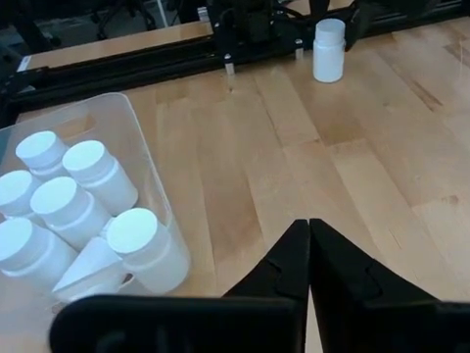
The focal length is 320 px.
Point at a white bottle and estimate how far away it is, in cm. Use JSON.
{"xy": [328, 50], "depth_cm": 39.7}
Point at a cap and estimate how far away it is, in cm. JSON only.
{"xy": [41, 150], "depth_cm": 28.2}
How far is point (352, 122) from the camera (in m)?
0.376
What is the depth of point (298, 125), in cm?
38.2
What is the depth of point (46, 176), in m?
0.287
